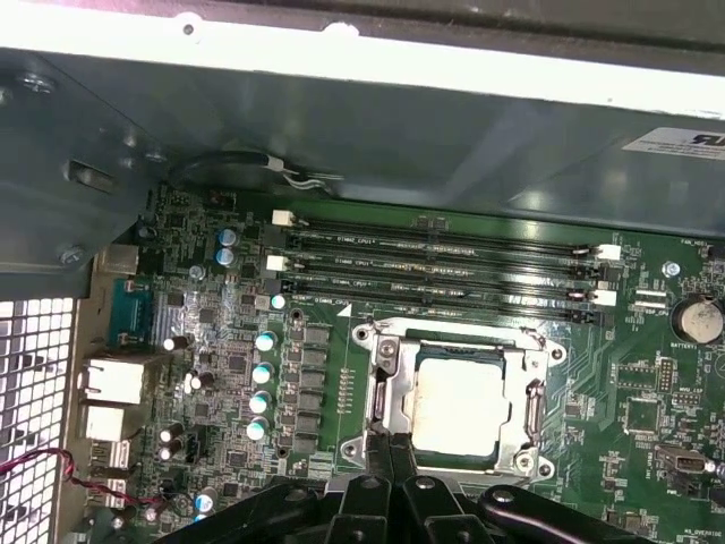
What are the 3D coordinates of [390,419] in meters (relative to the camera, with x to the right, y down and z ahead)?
(0.014, 0.066, 0.210)

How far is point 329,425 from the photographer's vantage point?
217 millimetres

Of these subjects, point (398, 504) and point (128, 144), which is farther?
point (128, 144)

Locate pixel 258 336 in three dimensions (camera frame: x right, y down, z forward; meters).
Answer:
(-0.049, 0.028, 0.216)

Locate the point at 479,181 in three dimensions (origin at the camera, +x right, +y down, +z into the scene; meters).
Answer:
(0.044, -0.036, 0.167)

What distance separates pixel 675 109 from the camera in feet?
0.223

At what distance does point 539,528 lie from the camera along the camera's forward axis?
0.097 metres

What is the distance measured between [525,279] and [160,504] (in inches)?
7.98

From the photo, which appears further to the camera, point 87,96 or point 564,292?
point 564,292

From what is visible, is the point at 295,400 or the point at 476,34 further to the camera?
the point at 295,400

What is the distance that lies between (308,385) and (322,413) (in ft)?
0.056

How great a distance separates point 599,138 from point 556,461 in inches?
6.56

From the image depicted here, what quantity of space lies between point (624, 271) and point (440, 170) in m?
0.121

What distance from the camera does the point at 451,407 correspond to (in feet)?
0.684

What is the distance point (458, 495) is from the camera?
0.110m

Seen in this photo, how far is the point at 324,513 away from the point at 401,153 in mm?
109

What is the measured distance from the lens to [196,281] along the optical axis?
0.218 metres

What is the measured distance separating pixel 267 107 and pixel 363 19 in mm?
60

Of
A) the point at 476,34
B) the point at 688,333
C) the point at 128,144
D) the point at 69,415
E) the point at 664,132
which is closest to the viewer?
the point at 476,34

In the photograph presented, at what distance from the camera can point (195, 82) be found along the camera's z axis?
4.23 inches

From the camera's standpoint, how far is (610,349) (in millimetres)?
218

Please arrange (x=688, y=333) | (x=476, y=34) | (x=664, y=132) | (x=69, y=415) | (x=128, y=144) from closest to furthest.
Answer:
1. (x=476, y=34)
2. (x=664, y=132)
3. (x=128, y=144)
4. (x=69, y=415)
5. (x=688, y=333)

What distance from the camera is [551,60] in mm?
68
